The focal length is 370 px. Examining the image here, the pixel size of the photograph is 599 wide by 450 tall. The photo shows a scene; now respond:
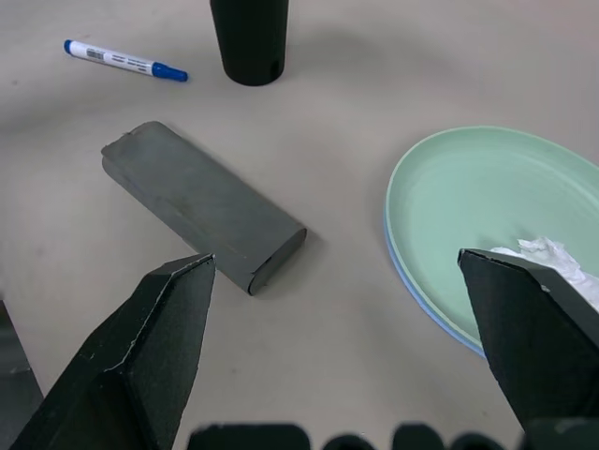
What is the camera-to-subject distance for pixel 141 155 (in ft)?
0.31

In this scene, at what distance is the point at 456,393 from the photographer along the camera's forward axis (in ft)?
0.26

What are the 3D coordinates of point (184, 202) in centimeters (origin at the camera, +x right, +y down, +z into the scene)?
(-2.6, -0.5, 8.6)

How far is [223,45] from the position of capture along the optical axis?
0.385 ft

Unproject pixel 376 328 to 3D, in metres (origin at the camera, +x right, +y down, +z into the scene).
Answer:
(0.019, 0.024, 0.084)

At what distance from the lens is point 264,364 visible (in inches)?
3.14

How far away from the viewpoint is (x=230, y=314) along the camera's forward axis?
0.09 m

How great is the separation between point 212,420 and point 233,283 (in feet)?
0.10

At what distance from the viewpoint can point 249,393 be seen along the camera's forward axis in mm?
77

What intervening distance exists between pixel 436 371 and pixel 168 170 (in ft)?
0.26

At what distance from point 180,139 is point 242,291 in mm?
44

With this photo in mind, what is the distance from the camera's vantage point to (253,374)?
0.258ft

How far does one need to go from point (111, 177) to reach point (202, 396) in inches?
2.40

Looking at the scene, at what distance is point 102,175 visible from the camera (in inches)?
4.10
